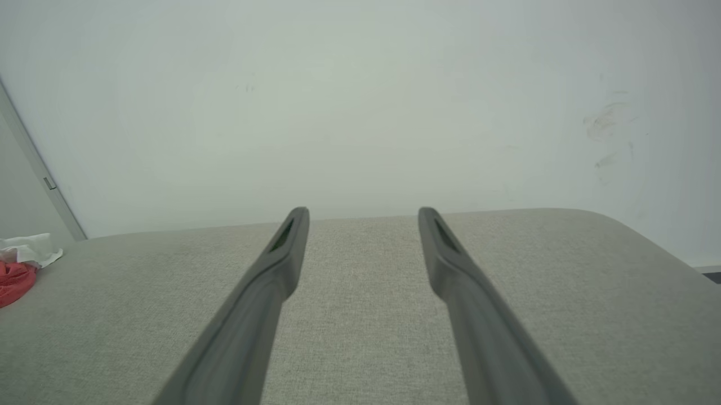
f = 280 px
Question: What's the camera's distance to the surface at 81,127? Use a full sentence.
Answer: The surface at 81,127 sits 26.7 inches from the camera.

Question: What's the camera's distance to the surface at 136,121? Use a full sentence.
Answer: The surface at 136,121 sits 25.8 inches from the camera.

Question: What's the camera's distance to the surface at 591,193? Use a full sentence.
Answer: The surface at 591,193 sits 23.7 inches from the camera.

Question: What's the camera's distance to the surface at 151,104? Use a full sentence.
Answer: The surface at 151,104 sits 25.1 inches from the camera.

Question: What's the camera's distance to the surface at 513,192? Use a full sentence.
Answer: The surface at 513,192 sits 24.5 inches from the camera.

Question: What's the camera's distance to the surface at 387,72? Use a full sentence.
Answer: The surface at 387,72 sits 22.0 inches from the camera.

